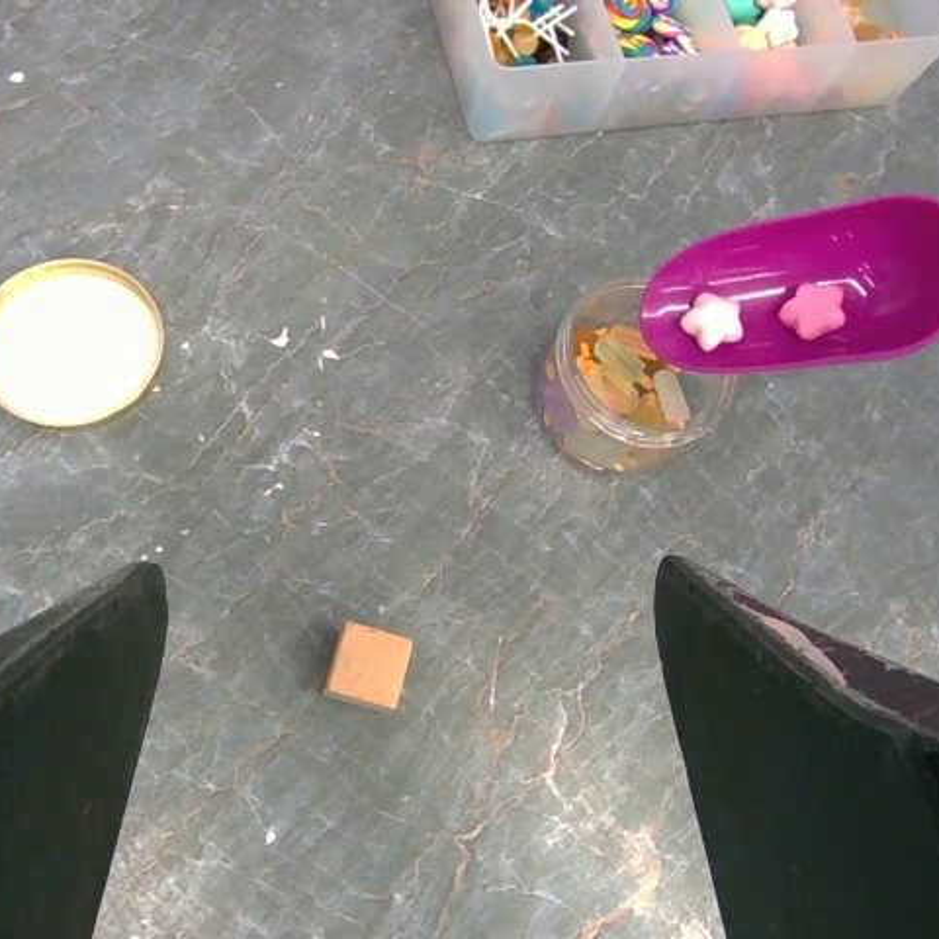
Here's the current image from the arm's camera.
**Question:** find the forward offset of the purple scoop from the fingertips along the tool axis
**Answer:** Something like 0.171 m.

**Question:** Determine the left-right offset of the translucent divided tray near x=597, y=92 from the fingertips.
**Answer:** Best guess: 0.101 m right.

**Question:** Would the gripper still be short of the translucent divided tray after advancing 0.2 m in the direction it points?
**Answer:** Yes

